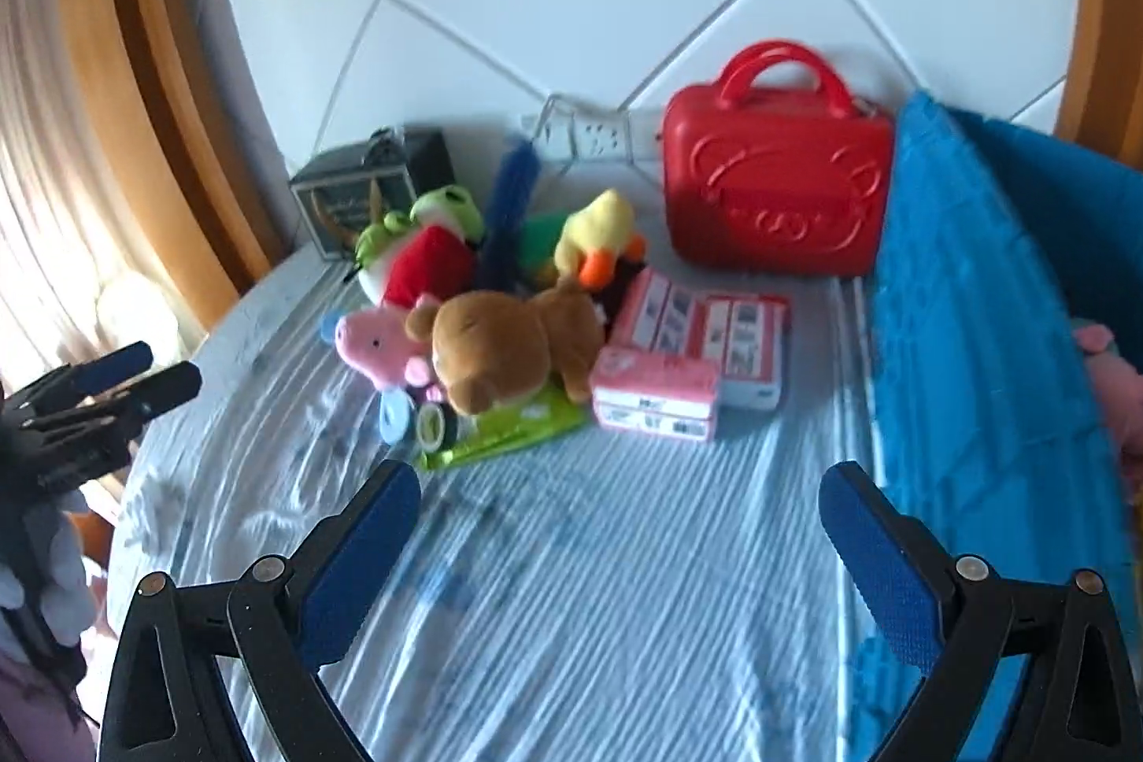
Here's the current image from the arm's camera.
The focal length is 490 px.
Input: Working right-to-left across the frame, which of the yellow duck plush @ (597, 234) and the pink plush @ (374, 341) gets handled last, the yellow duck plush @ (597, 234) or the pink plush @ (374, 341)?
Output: The pink plush.
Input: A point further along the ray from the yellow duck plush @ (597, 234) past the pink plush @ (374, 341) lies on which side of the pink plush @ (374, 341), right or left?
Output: Left.
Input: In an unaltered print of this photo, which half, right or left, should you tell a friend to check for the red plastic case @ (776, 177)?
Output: Right.
